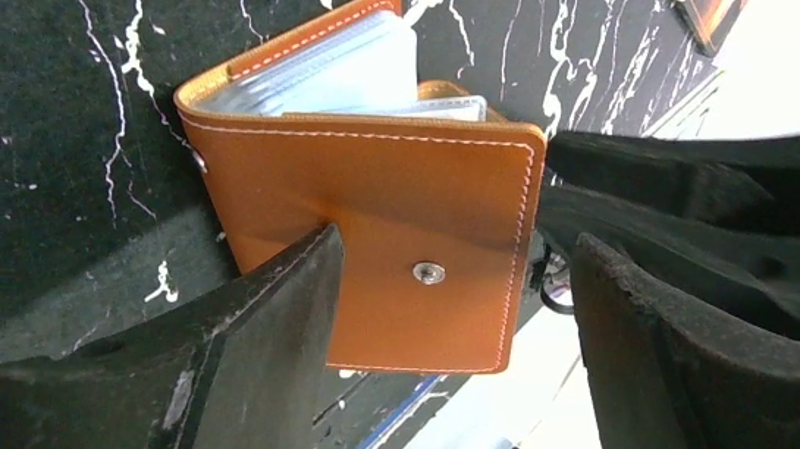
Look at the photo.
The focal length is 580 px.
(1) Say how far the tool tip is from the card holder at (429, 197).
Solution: ~1.7 cm
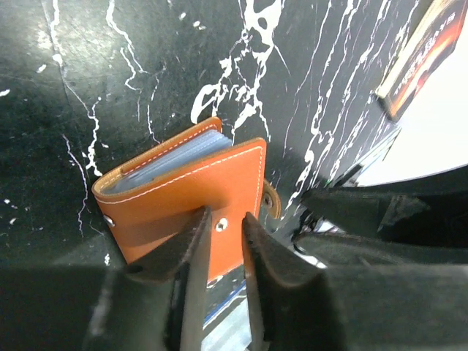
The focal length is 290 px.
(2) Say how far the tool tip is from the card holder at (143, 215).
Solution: ~4.3 cm
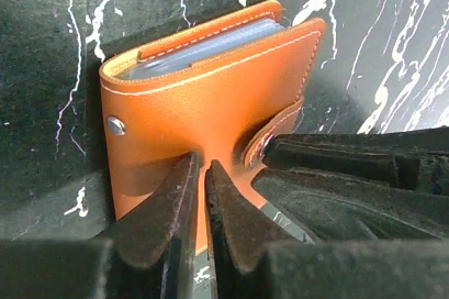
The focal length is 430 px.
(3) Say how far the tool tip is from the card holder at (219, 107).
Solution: ~2.5 cm
